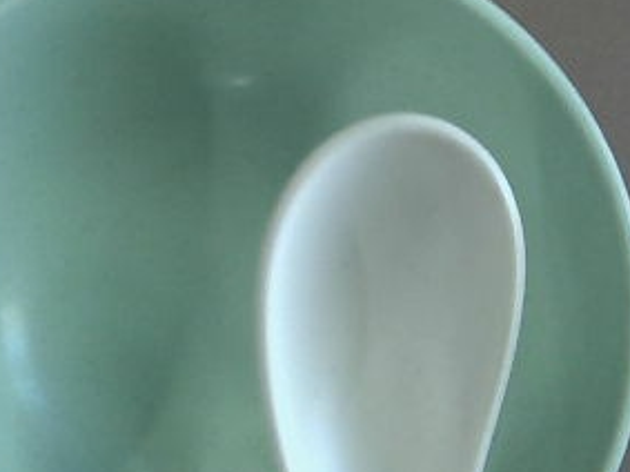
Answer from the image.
Find the distance between pixel <513, 252> and the camera. [metres] Answer: 0.156 m
Along the viewing direction, how far away is pixel <181, 70>? [metres] Answer: 0.197 m
Report the depth value at pixel <372, 25>. [metres] Answer: 0.176 m
Q: distance between pixel <372, 25> and pixel <546, 428>? [metres] Answer: 0.079 m
By what amount is pixel <299, 119> deeper than pixel <372, 310>? [metres] Answer: 0.053 m
